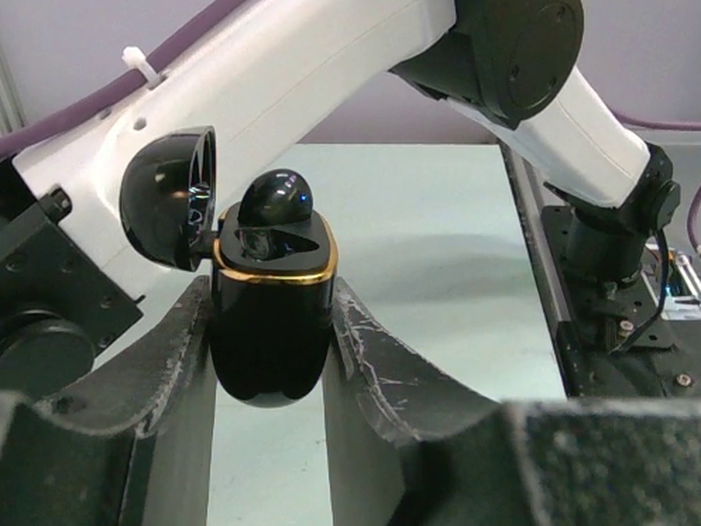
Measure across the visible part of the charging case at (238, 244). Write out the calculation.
Physical size ≈ 5.2 cm
Edge pixels: (169, 135), (320, 374)
Apparent size = √((320 − 169)² + (374 − 135)²) = 283 px
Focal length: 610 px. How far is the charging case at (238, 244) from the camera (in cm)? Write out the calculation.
Distance from the camera = focal length × physical size ÷ apparent size = 610 × 5.2 ÷ 283 = 11.2 cm
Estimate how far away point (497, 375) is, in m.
0.48
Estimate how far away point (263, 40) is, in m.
0.22
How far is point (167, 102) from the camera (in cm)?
21.7
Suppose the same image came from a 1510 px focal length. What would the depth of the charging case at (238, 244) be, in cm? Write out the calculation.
Distance from the camera = focal length × physical size ÷ apparent size = 1510 × 5.2 ÷ 283 = 27.7 cm
